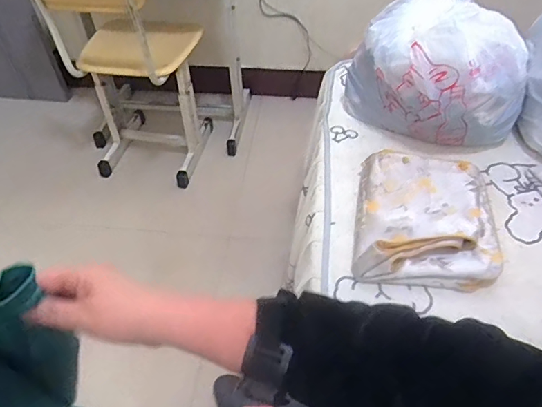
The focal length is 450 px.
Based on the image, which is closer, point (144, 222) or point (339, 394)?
point (339, 394)

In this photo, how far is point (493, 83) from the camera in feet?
2.694

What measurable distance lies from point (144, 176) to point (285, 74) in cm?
72.2

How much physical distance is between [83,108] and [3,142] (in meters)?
0.321

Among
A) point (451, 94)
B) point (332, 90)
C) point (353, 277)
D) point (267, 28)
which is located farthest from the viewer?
point (267, 28)

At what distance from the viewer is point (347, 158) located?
945mm

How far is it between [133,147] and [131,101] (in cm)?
35.1

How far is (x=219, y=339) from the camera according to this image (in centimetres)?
34.6

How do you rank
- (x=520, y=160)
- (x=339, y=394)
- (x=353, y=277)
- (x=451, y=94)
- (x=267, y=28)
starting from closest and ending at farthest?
1. (x=339, y=394)
2. (x=353, y=277)
3. (x=451, y=94)
4. (x=520, y=160)
5. (x=267, y=28)

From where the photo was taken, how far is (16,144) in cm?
163.9

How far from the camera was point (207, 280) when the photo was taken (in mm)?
1519

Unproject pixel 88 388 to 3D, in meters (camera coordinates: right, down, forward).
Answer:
(-0.412, 0.418, 0.985)

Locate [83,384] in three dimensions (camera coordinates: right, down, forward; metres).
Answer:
(-0.422, 0.408, 0.985)

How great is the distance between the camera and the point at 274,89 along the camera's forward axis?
6.241 feet

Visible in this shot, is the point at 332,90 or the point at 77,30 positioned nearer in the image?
the point at 332,90

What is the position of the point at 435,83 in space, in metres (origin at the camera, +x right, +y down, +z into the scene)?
(0.296, -0.214, 0.820)

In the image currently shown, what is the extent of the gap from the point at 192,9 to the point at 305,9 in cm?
41.2

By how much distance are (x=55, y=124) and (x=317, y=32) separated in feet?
3.438

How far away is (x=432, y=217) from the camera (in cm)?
77.4

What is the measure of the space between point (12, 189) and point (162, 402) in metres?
0.972

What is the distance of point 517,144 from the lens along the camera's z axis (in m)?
0.922

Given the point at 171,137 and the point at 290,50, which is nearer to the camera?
the point at 171,137

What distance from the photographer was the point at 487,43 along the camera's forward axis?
80.9 centimetres
